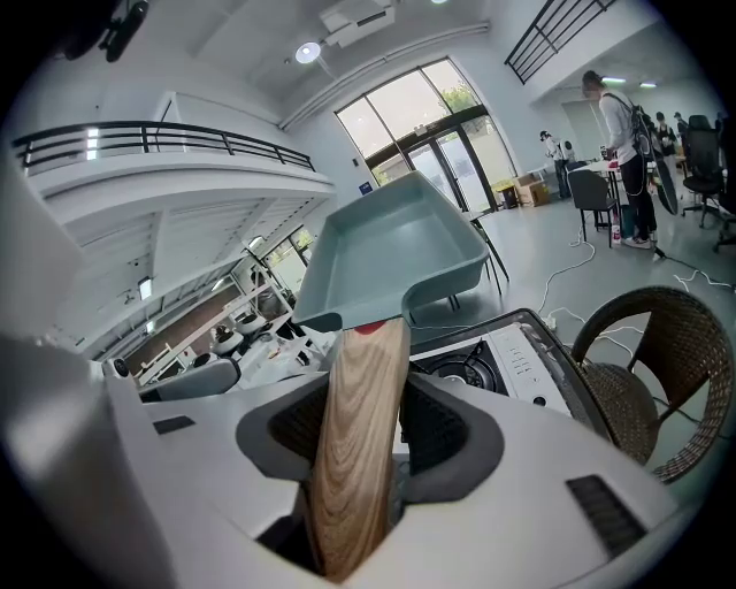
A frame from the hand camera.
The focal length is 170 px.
Of point (x=464, y=307) and point (x=339, y=192), the one in front from the camera's view is point (x=464, y=307).
Judging by eye, point (x=263, y=226) is 4.19 m from the camera.
The distance separating point (x=346, y=127) and point (x=464, y=307) is roughly 5.12 m.
Looking at point (x=247, y=144) and point (x=399, y=140), what sits nearer the lens is point (x=247, y=144).
